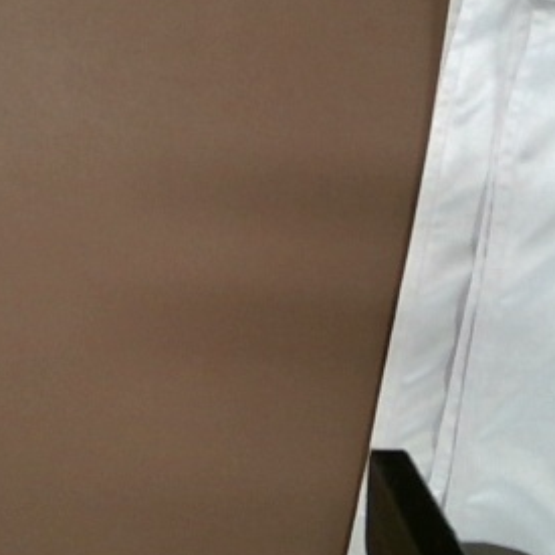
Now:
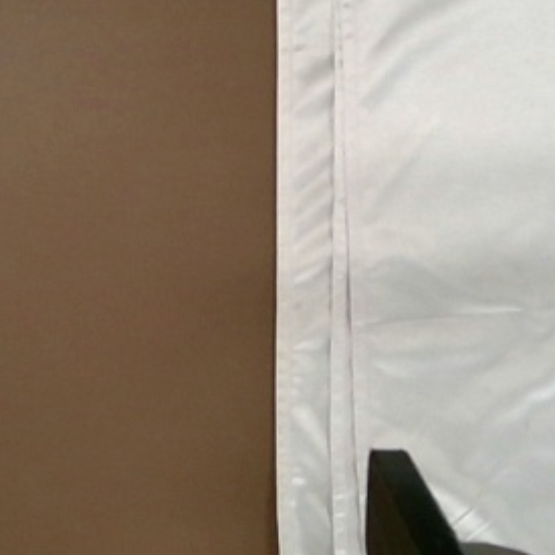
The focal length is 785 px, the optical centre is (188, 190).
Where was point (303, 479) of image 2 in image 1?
out of view
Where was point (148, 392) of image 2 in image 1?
out of view
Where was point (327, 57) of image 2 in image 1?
[470, 242]
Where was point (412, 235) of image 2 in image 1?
[527, 459]
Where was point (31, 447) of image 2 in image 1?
out of view
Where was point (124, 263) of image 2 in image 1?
[190, 435]
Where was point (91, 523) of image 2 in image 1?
out of view
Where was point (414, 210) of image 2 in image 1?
[535, 432]
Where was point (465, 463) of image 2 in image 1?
out of view
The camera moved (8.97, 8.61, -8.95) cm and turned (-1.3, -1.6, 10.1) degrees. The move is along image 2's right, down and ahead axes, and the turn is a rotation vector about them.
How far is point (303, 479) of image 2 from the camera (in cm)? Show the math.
Match in image 1: out of view, so can't triangulate
Depth ~ 60.6 cm
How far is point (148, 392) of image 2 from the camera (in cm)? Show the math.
Match in image 1: out of view, so can't triangulate
Depth ~ 60.2 cm
